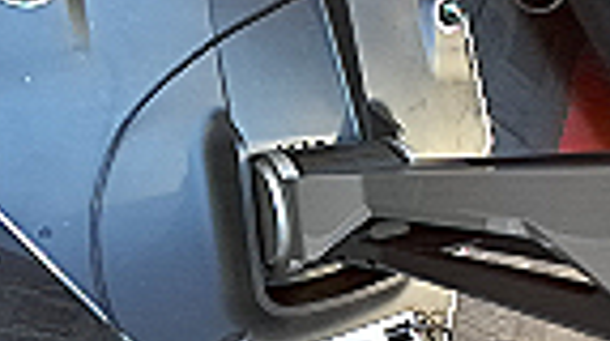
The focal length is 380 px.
sensor-to-spot at (31,334) distance: 56.4 cm
sensor-to-spot at (74,309) distance: 59.2 cm
sensor-to-spot at (66,326) distance: 58.5 cm
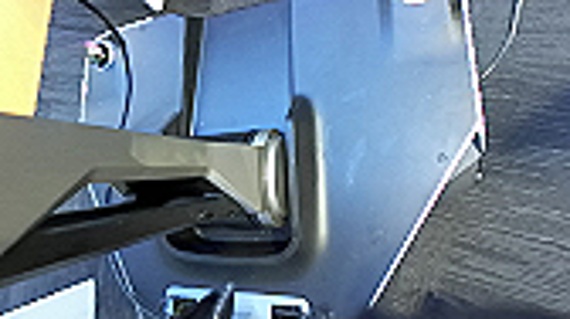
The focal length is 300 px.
sensor-to-spot at (497,42) distance: 59.8 cm
sensor-to-spot at (541,184) distance: 56.5 cm
sensor-to-spot at (507,225) distance: 57.8 cm
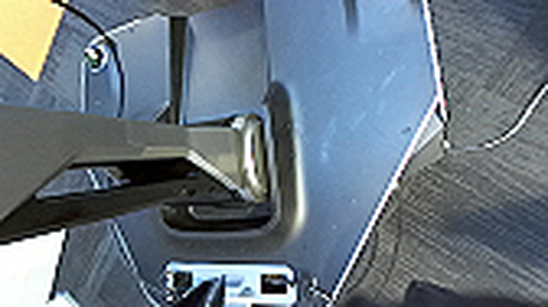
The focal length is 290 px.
sensor-to-spot at (546,246) distance: 57.1 cm
sensor-to-spot at (510,279) distance: 58.6 cm
sensor-to-spot at (517,132) distance: 59.0 cm
